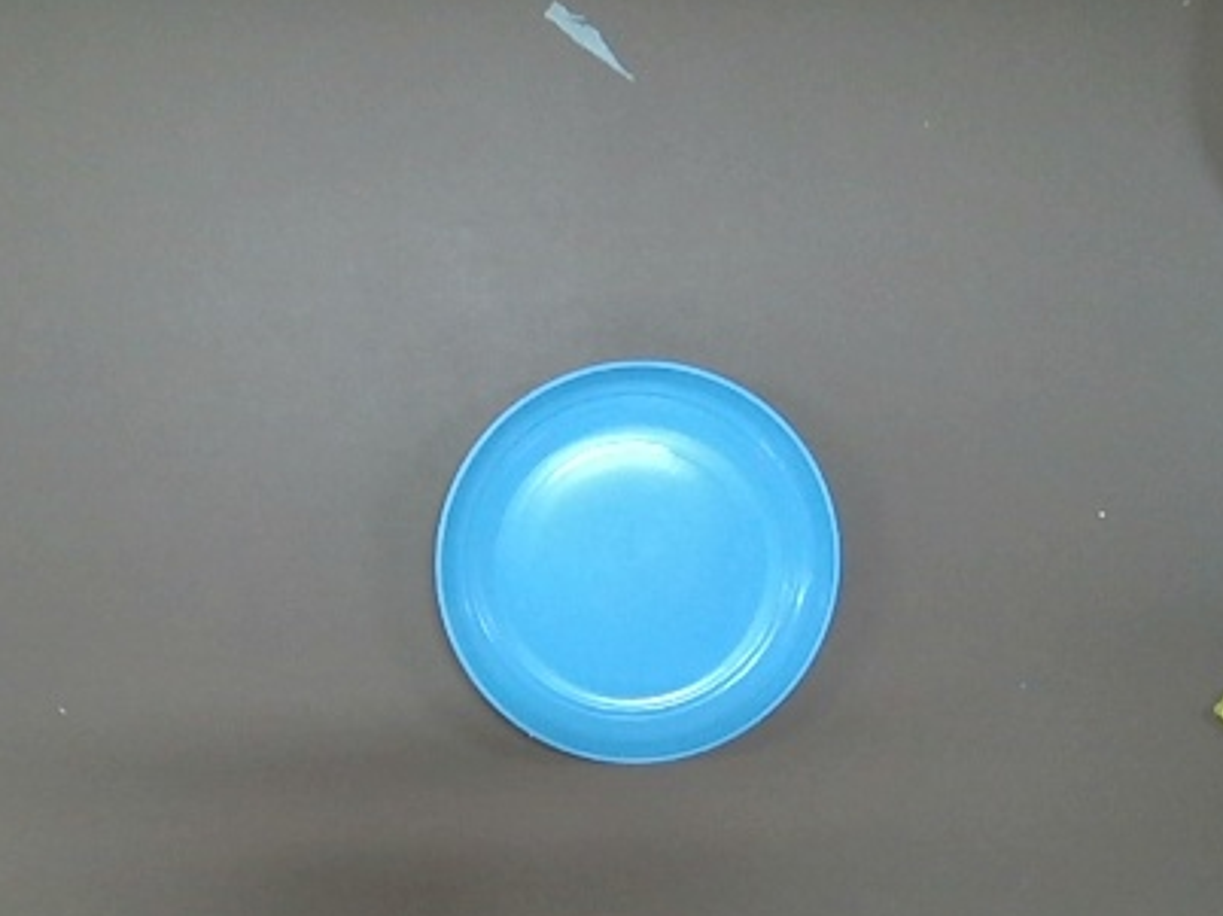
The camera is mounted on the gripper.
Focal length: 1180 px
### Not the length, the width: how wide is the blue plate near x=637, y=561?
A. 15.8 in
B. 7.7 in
B.

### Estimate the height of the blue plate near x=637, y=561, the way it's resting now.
0.8 in.

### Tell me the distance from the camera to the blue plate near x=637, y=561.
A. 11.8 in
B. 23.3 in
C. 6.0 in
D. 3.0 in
B.

